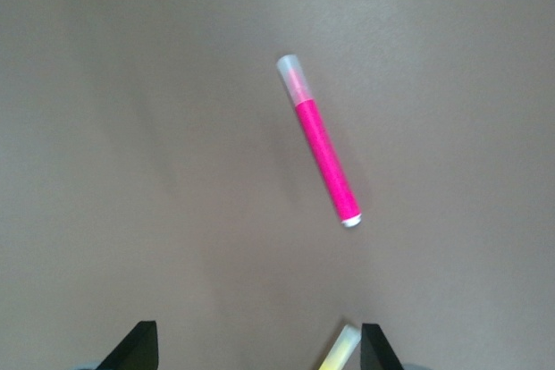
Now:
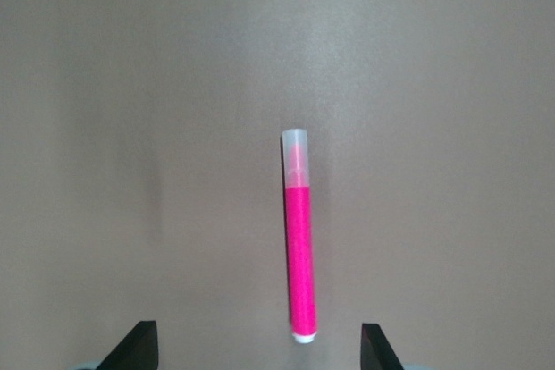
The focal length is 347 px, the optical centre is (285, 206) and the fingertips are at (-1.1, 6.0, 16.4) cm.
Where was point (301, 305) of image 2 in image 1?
[338, 196]
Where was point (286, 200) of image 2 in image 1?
[298, 116]
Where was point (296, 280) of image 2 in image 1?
[327, 175]
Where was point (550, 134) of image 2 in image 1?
out of view
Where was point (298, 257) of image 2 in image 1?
[322, 158]
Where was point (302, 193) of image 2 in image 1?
[308, 105]
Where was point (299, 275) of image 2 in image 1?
[329, 172]
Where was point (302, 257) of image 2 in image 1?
[326, 158]
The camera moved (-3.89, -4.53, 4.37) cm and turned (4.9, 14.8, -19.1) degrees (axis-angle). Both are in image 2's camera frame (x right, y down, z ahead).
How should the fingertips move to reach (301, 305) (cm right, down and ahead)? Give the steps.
Match in image 1: (338, 196)
Lens distortion: small
Without the rotation = (338, 196) rotated by (-4.9, -14.8, 19.1) degrees = (245, 228)
Shift in y = 228 − 305 = -77 px
Pixels from centre = 228 − 206 = 22 px
Depth = (focal length × move down − pixels from centre × move ahead) ÷ shift = (347 × (-4.53) − 22 × 4.37) ÷ (-77) = (-1571.91 − 96.14) ÷ (-77) = -1668.05 ÷ (-77) = 21.7 cm
Right of the camera = (x − centre x) × depth ÷ focal length = (301 − 285) × 21.7 ÷ 347 = 1.0 cm
Down from the camera = (y − centre y) × depth ÷ focal length = (305 − 206) × 21.7 ÷ 347 = 6.2 cm
From the fingertips = (right, down, depth) − fingertips = (1.0, 6.2, 21.7) − (-1.1, 6.0, 16.4) = (2.1, 0.2, 5.3) cm
Between the fingers? no
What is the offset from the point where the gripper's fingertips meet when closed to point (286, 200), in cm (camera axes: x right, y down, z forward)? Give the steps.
Match in image 1: (298, 116)
Lens distortion: small
Without the rotation = (298, 116) rotated by (-4.9, -14.8, 19.1) degrees = (233, 140)
Shift in y = 140 − 200 = -60 px
Pixels from centre = 140 − 206 = -66 px
Depth = (focal length × move down − pixels from centre × move ahead) ÷ shift = (347 × (-4.53) − (-66) × 4.37) ÷ (-60) = (-1571.91 − (-288.42)) ÷ (-60) = -1283.49 ÷ (-60) = 21.4 cm
Right of the camera = (x − centre x) × depth ÷ focal length = (286 − 285) × 21.4 ÷ 347 = 0.1 cm
Down from the camera = (y − centre y) × depth ÷ focal length = (200 − 206) × 21.4 ÷ 347 = -0.4 cm
From the fingertips = (right, down, depth) − fingertips = (0.1, -0.4, 21.4) − (-1.1, 6.0, 16.4) = (1.2, -6.4, 5.0) cm
Between the fingers? no
